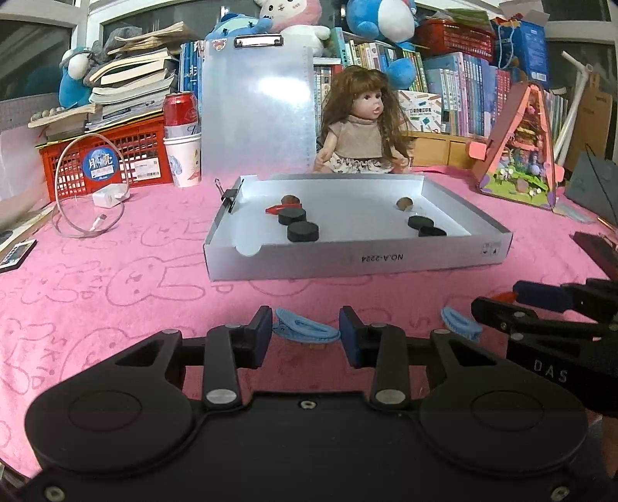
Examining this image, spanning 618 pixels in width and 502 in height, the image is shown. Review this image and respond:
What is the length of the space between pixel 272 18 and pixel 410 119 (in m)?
0.425

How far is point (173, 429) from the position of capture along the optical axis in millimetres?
45

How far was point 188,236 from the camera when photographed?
0.318 meters

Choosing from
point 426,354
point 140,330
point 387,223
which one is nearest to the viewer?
point 426,354

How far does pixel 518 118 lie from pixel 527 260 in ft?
1.026

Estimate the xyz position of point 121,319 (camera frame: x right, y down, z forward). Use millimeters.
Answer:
(-149, 61, 189)

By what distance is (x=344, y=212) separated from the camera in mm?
374

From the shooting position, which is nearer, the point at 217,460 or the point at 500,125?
the point at 217,460

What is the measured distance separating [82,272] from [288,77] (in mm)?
494

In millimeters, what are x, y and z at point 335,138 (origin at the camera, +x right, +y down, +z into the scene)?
(54, -205, 536)

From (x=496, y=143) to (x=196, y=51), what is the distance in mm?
635

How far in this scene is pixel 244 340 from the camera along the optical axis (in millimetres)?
97

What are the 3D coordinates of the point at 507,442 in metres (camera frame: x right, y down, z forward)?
(0.040, 0.040, 0.036)

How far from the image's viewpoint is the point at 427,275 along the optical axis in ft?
0.811

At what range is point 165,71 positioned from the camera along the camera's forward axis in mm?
455

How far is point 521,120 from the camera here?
409mm

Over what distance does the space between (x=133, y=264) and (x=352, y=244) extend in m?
0.221

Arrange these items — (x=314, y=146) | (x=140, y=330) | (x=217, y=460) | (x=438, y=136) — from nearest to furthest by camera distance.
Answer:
(x=217, y=460) < (x=140, y=330) < (x=314, y=146) < (x=438, y=136)

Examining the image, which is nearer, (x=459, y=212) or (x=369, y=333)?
(x=369, y=333)

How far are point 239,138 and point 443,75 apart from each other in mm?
511

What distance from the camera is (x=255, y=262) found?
23.3 cm

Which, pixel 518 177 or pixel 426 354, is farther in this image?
pixel 518 177

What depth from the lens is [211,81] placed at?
0.495 metres
